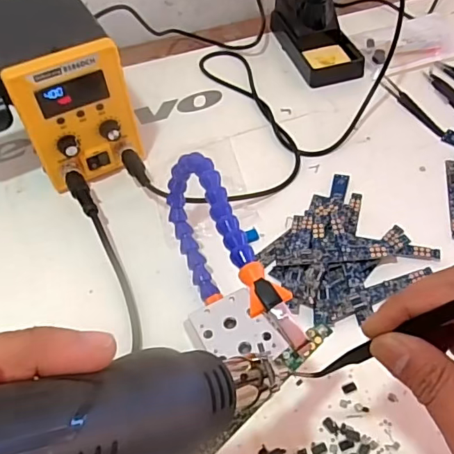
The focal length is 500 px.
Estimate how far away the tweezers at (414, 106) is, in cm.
56.5
